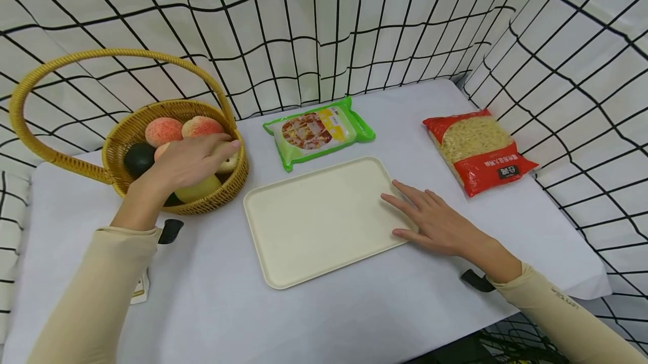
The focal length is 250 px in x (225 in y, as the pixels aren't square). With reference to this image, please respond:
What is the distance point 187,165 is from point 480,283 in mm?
511

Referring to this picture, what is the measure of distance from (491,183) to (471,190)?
45 millimetres

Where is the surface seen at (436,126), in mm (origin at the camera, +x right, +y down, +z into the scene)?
(233, -141, 570)

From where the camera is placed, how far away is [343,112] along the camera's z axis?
572 mm

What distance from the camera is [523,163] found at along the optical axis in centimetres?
52.7

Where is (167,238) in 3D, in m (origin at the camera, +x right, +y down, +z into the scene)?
(-0.247, 0.094, 0.364)

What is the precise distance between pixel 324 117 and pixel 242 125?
19.2 centimetres

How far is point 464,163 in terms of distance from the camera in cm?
52.2

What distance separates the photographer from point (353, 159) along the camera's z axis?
53.6 centimetres

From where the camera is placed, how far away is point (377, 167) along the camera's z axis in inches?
20.97

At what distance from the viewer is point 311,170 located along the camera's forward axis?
523 millimetres

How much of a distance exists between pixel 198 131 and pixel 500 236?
2.054 feet

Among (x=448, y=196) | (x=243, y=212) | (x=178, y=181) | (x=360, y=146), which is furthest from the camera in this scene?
(x=360, y=146)

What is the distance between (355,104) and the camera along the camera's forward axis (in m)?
0.63

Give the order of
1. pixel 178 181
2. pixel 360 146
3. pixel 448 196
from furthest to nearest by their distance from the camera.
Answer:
pixel 360 146, pixel 448 196, pixel 178 181

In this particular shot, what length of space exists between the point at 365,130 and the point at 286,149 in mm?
183

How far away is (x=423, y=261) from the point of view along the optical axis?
45.7cm

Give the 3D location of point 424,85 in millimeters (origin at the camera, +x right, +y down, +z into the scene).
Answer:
(242, -288, 666)

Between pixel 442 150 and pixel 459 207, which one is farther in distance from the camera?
pixel 442 150

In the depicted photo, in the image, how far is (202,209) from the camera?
450 mm

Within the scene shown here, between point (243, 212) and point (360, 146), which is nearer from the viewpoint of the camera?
point (243, 212)

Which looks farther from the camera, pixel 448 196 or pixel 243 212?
pixel 448 196

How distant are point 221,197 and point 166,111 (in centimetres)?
24.4
